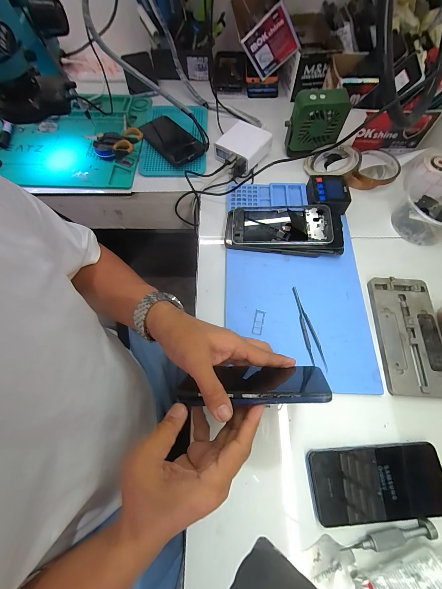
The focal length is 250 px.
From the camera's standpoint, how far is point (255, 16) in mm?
612

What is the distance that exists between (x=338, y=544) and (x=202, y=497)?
20.2cm

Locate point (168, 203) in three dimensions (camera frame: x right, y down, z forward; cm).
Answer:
(-11.0, -19.0, 52.8)

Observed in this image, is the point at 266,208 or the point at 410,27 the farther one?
the point at 410,27

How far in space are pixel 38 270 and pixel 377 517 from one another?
1.486 feet

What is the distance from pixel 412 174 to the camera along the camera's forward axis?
1.549ft

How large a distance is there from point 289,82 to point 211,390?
2.398 feet

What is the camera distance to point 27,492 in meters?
0.215

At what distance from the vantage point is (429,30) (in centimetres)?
50.6

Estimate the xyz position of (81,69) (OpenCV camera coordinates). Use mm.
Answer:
(-369, -593, 667)

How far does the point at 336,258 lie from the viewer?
1.400ft

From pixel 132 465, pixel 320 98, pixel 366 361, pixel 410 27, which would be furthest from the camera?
pixel 410 27

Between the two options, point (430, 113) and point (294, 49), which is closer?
point (430, 113)

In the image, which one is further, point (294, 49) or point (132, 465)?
point (294, 49)

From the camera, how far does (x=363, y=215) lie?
48.0cm

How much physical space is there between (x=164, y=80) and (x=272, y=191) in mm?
483

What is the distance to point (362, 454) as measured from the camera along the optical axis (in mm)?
315

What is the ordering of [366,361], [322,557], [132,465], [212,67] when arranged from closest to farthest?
[132,465] → [322,557] → [366,361] → [212,67]

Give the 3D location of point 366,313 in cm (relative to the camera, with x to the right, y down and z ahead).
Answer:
(23.4, 3.0, 40.5)

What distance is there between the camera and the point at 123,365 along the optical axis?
0.353m

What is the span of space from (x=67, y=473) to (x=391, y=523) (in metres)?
0.363

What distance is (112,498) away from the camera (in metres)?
0.332

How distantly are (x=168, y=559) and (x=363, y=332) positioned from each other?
0.481 metres
